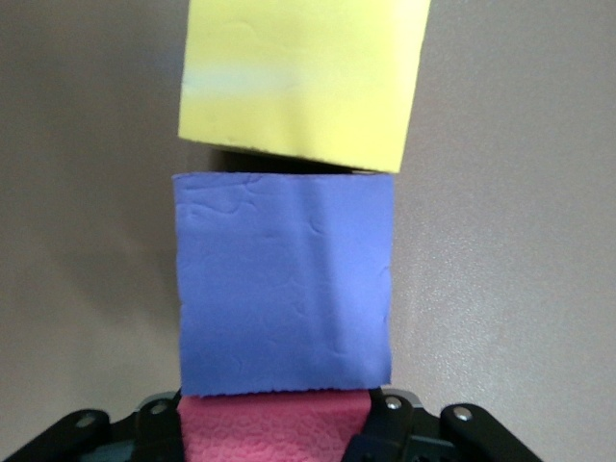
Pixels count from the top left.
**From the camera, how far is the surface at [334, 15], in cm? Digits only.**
9.1

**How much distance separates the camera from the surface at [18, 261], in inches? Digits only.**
6.6

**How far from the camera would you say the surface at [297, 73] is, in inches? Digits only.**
3.7

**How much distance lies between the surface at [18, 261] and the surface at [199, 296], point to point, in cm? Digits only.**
12.4

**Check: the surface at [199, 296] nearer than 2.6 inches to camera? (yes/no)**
No

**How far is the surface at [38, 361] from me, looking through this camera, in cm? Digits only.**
17.5

